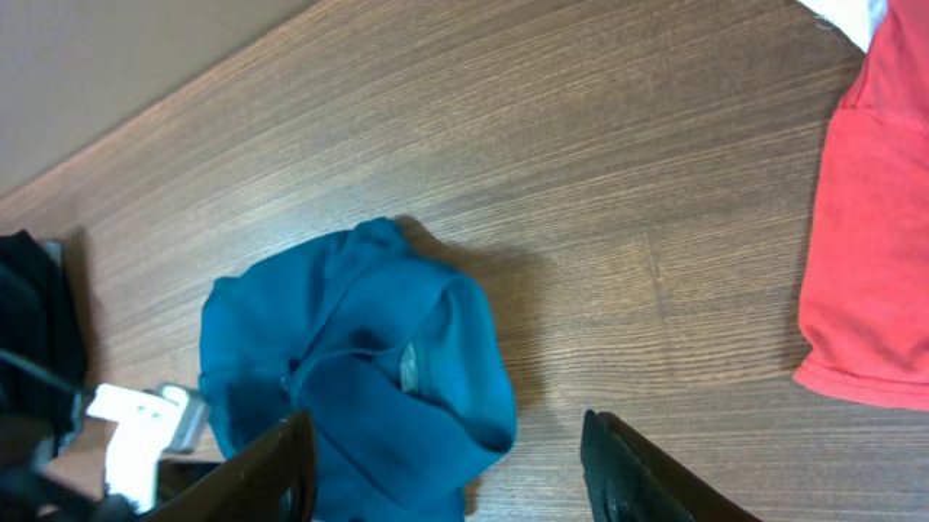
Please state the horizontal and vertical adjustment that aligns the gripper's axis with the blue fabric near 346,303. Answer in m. 0.082 metres to the left, 0.096 metres down
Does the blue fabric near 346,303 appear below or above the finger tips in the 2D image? above
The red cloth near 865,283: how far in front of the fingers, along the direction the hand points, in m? around 0.156 metres
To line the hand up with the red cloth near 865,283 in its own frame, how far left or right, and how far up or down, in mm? 220 millimetres to the right, 46 millimetres down
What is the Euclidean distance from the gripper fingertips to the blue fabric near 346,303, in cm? around 25.2 centimetres
